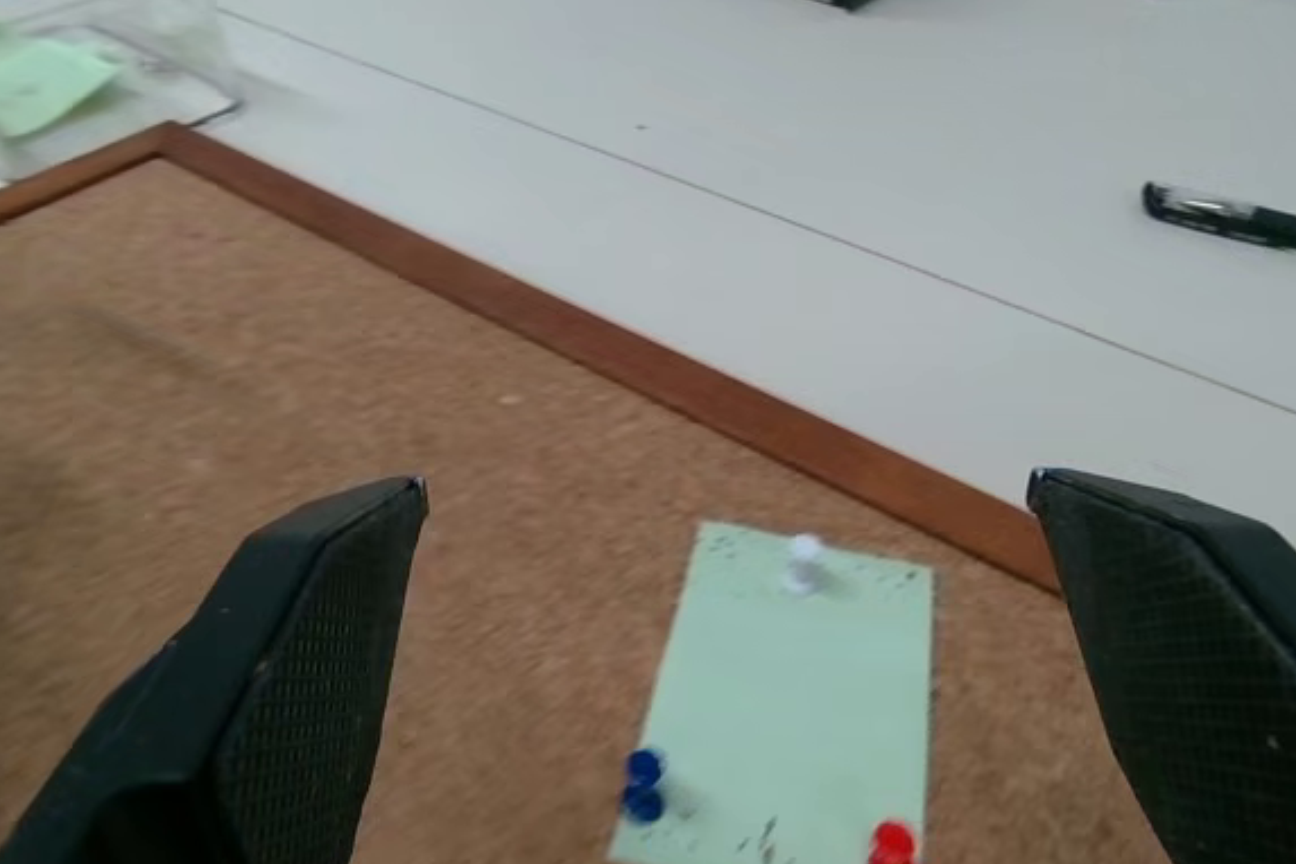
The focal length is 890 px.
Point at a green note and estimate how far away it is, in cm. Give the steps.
Pixel: (799, 724)
Endpoints: (654, 685), (929, 759)
Apparent size = sqrt((929 - 654)^2 + (759 - 685)^2) = 285 px
True size ≈ 5.0 cm
Depth = focal length * true size / apparent size = 890 * 5.0 / 285 = 15.6 cm
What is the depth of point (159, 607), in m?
0.176
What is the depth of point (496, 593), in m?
0.180
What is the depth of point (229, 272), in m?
0.262
